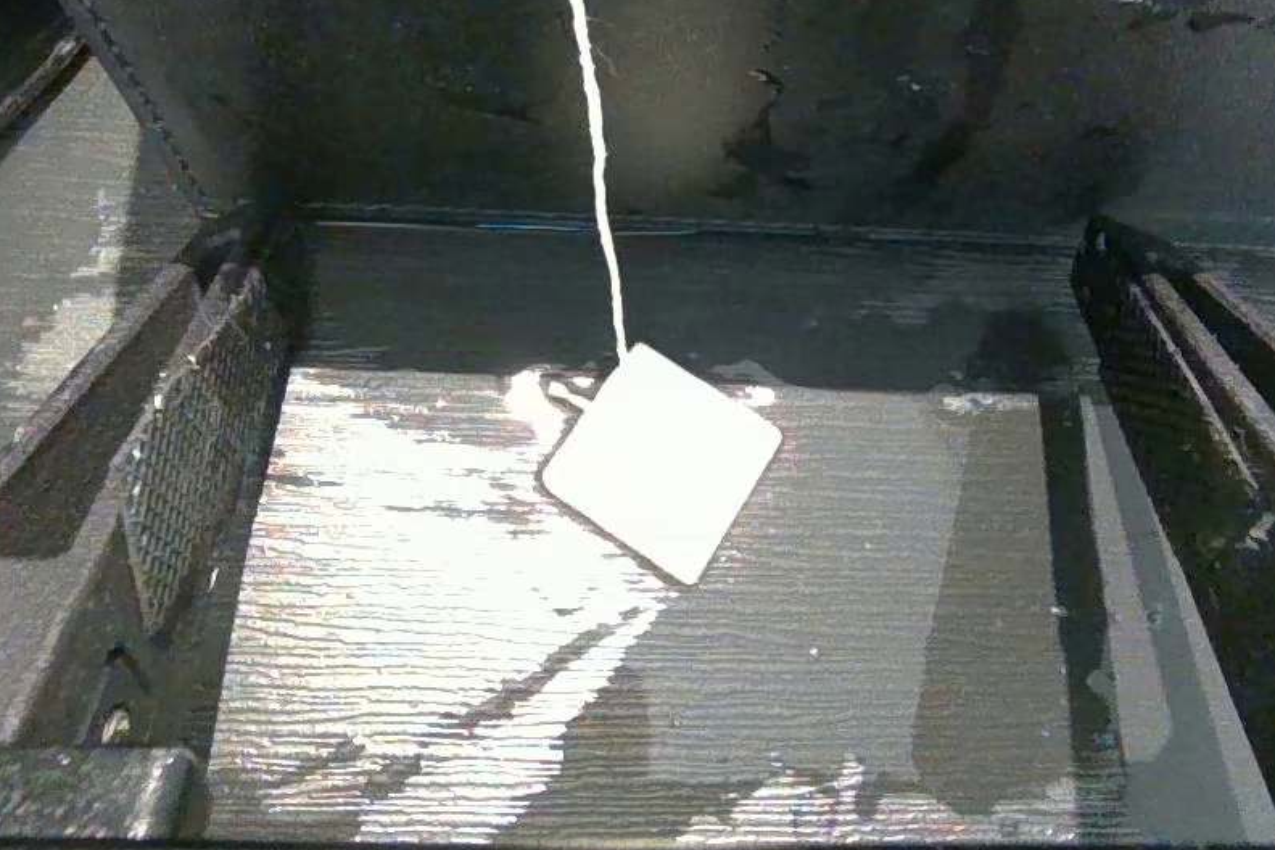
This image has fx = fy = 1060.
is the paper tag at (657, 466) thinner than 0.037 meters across Yep.
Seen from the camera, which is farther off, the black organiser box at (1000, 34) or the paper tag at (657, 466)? The paper tag.
